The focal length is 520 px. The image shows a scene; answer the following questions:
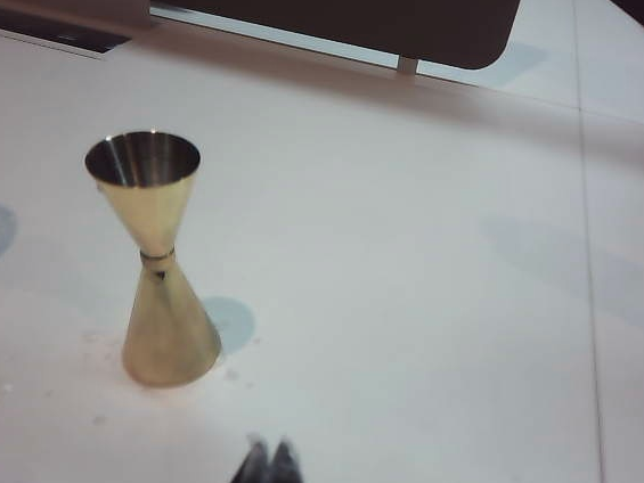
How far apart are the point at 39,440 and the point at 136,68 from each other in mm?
438

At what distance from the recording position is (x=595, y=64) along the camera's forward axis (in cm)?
70.9

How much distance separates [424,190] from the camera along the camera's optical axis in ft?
1.436

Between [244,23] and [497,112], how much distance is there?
1.124ft

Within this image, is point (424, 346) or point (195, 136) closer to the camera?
point (424, 346)

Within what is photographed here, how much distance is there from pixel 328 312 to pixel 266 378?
62 mm

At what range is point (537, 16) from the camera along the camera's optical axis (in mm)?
866

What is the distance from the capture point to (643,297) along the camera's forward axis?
358 mm

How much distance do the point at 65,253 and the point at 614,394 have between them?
1.139 ft

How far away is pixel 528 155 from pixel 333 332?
30.2 cm

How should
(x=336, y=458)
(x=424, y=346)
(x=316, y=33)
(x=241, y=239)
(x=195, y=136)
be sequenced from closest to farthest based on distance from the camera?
(x=336, y=458)
(x=424, y=346)
(x=241, y=239)
(x=195, y=136)
(x=316, y=33)

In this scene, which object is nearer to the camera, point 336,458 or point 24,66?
point 336,458

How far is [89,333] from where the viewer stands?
29.5cm

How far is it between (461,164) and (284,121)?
0.174 m

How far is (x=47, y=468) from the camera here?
0.234 meters

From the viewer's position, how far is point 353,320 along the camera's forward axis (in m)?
0.319

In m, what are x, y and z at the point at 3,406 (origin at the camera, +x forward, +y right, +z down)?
(0.256, -0.157, 0.082)

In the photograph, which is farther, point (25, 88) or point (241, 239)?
point (25, 88)

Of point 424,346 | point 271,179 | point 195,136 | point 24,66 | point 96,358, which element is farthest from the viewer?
point 24,66

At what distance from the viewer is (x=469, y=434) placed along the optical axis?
0.266m

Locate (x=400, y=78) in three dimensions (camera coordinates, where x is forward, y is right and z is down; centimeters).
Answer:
(62.0, 9.3, -19.4)

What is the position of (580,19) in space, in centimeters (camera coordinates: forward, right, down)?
(87.2, 42.9, -36.8)

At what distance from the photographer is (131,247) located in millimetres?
352
